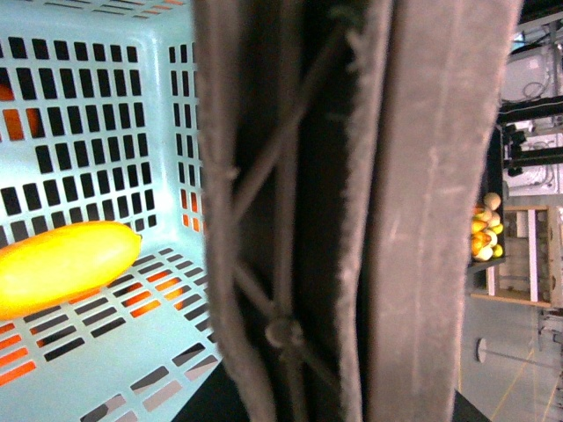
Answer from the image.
closer one? the spot at (141, 48) / the spot at (126, 342)
=> The spot at (126, 342)
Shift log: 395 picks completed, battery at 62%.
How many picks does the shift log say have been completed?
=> 395 picks
Give the depth of the spot at (61, 264) relative to the camera.
=> 23.7 centimeters
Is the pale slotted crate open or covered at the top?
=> The crate is open at the top.
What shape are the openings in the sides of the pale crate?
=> Narrow rounded slots
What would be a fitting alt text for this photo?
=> A dark gripper part hangs in front of a pale slotted crate with a bright yellow object inside.
